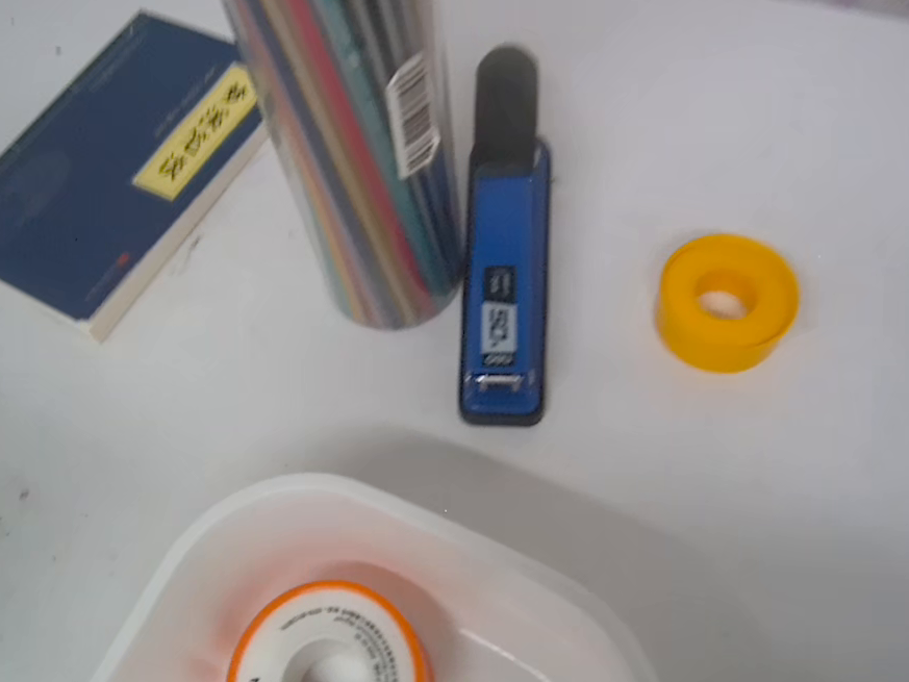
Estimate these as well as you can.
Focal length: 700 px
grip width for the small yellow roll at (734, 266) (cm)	5.5
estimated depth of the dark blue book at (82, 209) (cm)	37.7
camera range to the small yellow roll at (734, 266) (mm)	303
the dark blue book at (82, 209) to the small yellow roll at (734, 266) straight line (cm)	32.8
